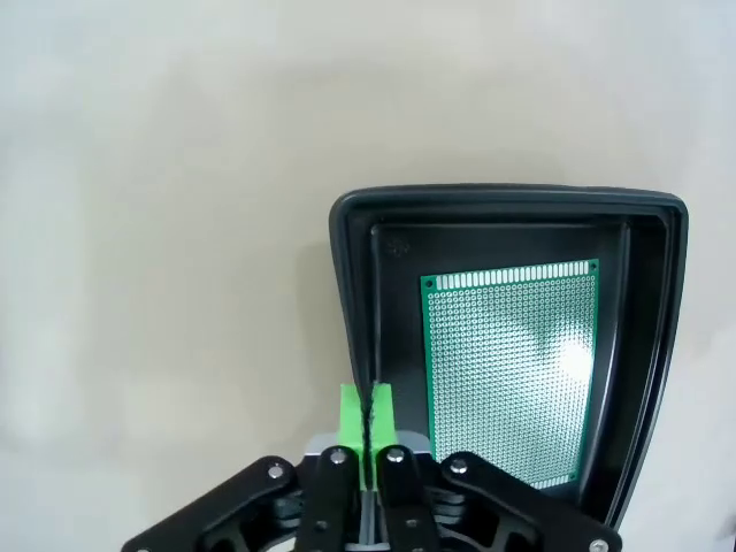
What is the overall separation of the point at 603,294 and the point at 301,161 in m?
0.140

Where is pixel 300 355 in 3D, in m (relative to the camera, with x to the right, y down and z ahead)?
(-0.023, 0.028, 0.164)

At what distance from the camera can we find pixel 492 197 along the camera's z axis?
0.122 meters

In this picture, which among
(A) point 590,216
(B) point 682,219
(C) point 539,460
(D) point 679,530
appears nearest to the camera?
(B) point 682,219

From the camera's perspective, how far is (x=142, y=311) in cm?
15.5

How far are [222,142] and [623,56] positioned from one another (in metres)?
0.182

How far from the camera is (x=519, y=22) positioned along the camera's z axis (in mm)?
141

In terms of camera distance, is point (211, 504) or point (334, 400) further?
point (334, 400)

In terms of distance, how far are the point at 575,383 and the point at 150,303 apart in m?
0.191

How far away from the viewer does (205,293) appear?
156 mm

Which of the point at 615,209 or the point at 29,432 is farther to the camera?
the point at 29,432

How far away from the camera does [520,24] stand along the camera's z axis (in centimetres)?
14.1

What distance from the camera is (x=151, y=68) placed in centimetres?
13.5

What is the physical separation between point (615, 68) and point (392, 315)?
0.501 ft

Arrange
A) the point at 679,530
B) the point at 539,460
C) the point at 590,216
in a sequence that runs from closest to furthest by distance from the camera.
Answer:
the point at 590,216 → the point at 539,460 → the point at 679,530

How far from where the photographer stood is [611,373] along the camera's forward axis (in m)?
0.173

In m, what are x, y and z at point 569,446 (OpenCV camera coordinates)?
(0.107, 0.082, 0.183)

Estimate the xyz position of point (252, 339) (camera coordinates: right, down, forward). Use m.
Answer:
(-0.043, 0.022, 0.161)

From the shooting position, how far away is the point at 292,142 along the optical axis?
0.146m

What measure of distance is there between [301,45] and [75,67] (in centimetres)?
9.9

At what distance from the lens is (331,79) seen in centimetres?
14.2

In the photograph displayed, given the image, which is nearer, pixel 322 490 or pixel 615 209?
pixel 322 490

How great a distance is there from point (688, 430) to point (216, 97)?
0.320 m
